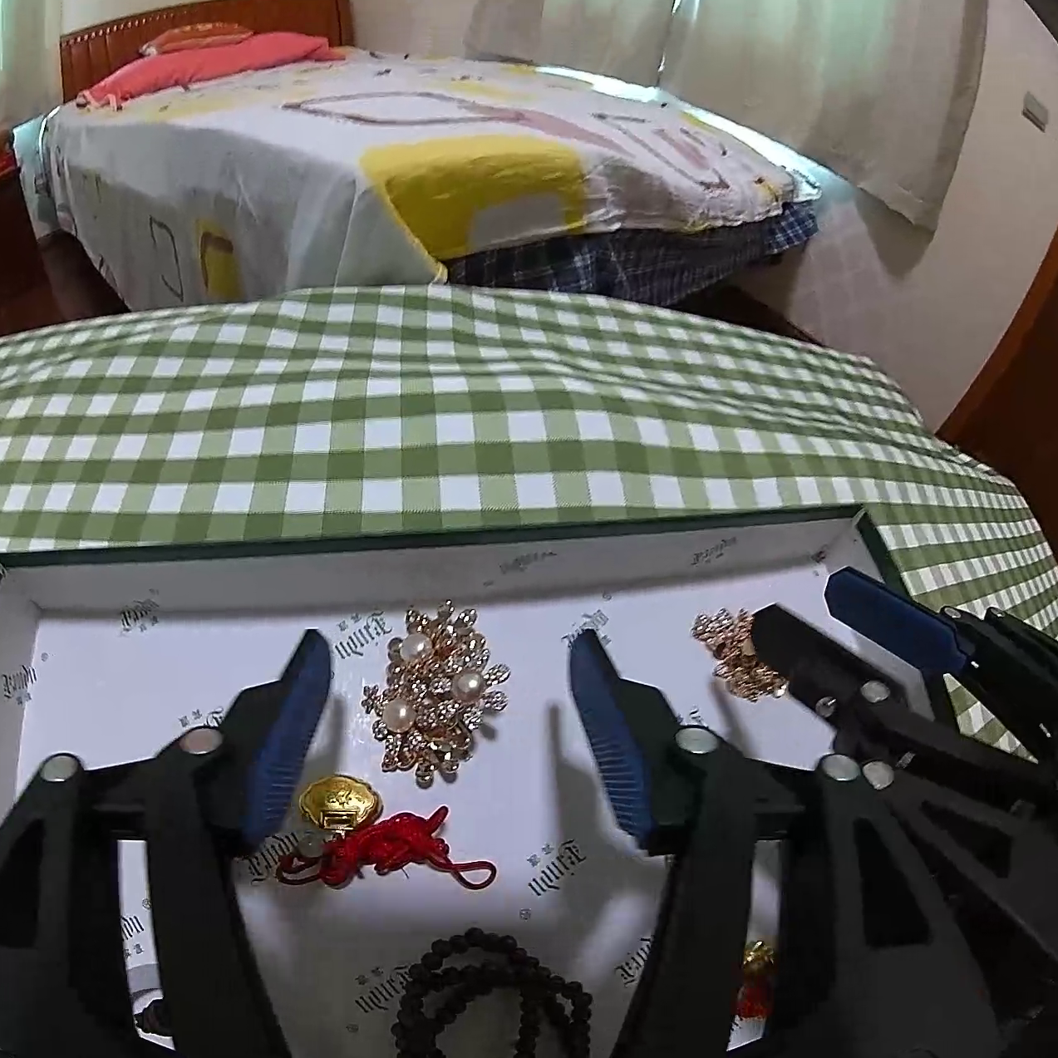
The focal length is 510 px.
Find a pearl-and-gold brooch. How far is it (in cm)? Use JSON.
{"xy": [438, 691], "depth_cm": 13.9}
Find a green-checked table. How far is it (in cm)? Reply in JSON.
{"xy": [369, 410], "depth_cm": 20.8}
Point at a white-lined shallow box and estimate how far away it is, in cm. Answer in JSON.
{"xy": [252, 563], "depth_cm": 13.6}
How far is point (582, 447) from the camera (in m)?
0.200
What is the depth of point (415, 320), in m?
0.278
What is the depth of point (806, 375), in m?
0.324
